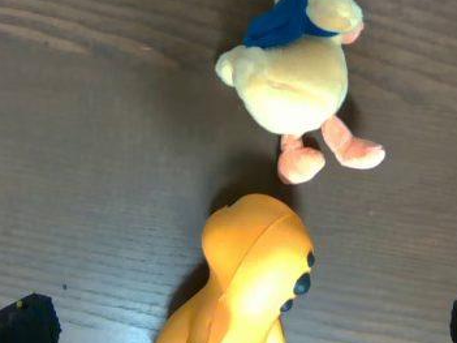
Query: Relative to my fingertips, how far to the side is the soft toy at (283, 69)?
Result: 1.8 centimetres to the right
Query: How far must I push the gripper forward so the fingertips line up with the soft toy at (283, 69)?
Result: 16.5 centimetres
